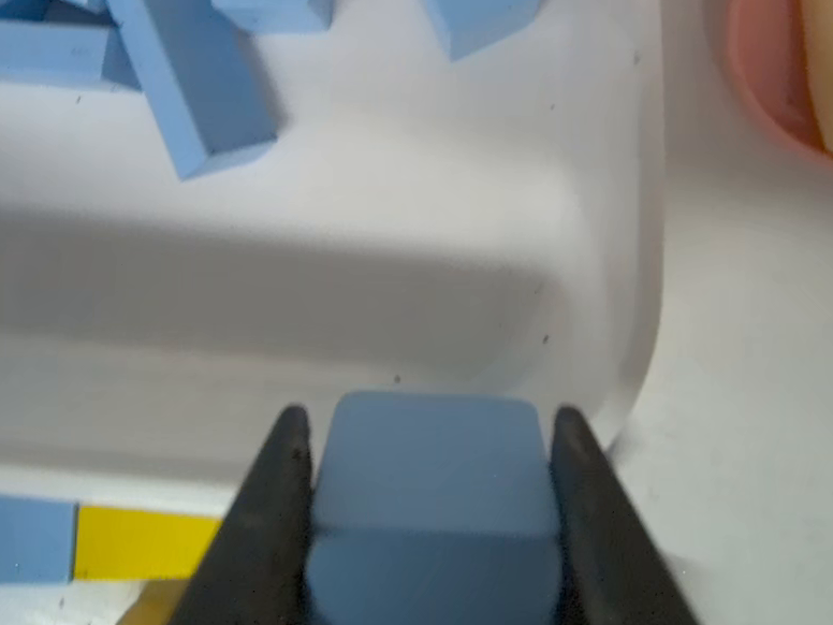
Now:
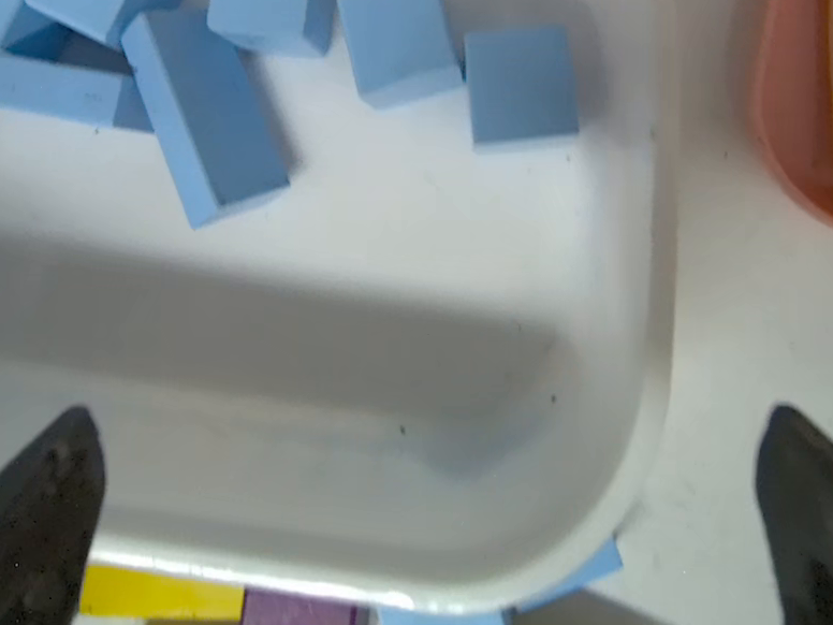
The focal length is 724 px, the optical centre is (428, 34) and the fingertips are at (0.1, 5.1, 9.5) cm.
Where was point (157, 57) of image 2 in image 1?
[143, 10]
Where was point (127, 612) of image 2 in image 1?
[124, 574]
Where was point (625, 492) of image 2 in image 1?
[619, 424]
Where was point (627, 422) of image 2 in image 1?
[621, 354]
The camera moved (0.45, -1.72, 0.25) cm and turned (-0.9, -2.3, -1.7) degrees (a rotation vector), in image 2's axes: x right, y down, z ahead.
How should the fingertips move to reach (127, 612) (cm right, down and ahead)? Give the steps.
In image 1: (124, 574)
Lens distortion: small
Without the rotation = (124, 574) rotated by (0.9, 2.3, 1.7) degrees = (146, 540)
Shift in y = 540 - 612 = -72 px
Pixels from centre = 540 - 34 = 506 px
Depth = (focal length * move down - pixels from centre * move ahead) / shift = (724 * (-1.72) - 506 * 0.25) / (-72) = (-1245.28 - 126.5) / (-72) = -1371.78 / (-72) = 19.1 cm
Right of the camera: about -8.0 cm
Down from the camera: about 14.2 cm
From the fingertips = (right, down, depth) - fingertips = (-8.0, 14.2, 19.1) - (0.1, 5.1, 9.5) = (-8.1, 9.1, 9.6) cm
Would the fingertips close on that exact spot? no
